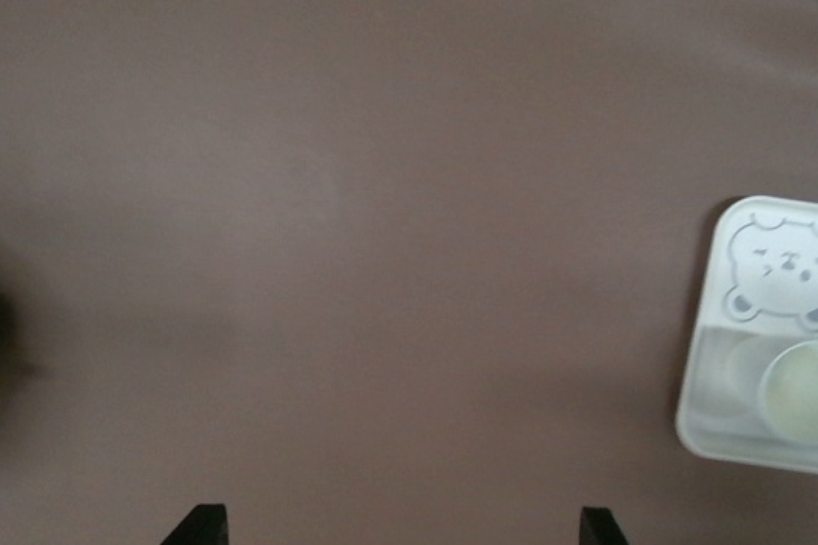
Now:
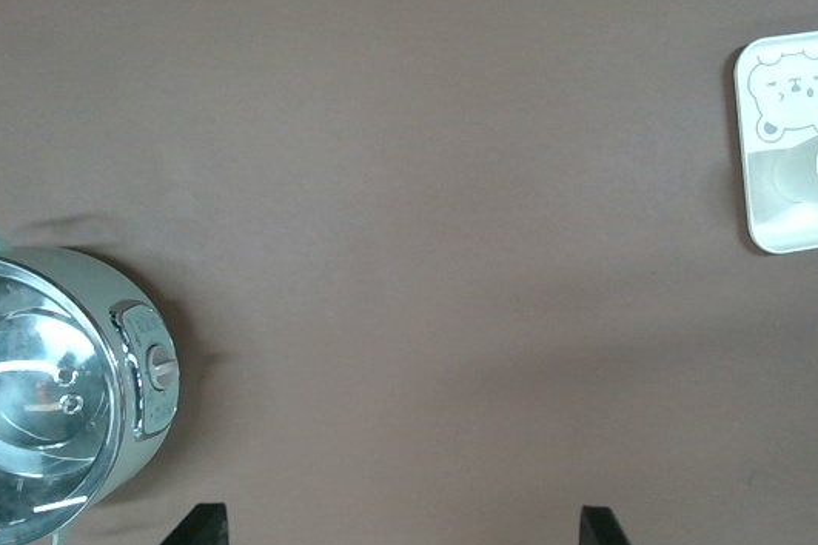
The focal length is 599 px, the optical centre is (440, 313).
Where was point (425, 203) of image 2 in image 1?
[304, 272]
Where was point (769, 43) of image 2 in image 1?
[772, 203]
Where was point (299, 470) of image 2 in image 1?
[92, 516]
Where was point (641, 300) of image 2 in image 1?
[524, 456]
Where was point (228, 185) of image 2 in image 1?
[93, 187]
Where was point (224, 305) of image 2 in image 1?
[56, 316]
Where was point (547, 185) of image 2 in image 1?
[451, 292]
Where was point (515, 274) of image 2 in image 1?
[384, 382]
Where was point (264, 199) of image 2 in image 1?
[127, 214]
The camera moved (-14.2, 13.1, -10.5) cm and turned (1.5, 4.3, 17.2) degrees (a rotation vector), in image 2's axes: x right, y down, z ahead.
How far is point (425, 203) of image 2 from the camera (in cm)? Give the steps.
Match in image 1: (304, 272)
Lens distortion: small
Corrected for the turn = (304, 272) rotated by (-1.5, -4.3, -17.2) degrees = (253, 336)
Parallax in x = 253 − 425 = -172 px
Pixels from centre = 253 − 440 = -187 px
Depth = (focal length × move right − pixels from centre × move ahead) / parallax = (599 × (-14.2) − (-187) × (-10.5)) / (-172) = (-8505.8 − 1963.5) / (-172) = -10469.3 / (-172) = 60.9 cm
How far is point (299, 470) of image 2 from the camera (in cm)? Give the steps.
Match in image 1: (92, 516)
Lens distortion: small
Corrected for the turn = (92, 516) rotated by (-1.5, -4.3, -17.2) degrees = (109, 649)
Parallax in x = 109 − 299 = -190 px
Pixels from centre = 109 − 440 = -331 px
Depth = (focal length × move right − pixels from centre × move ahead) / parallax = (599 × (-14.2) − (-331) × (-10.5)) / (-190) = (-8505.8 − 3475.5) / (-190) = -11981.3 / (-190) = 63.1 cm
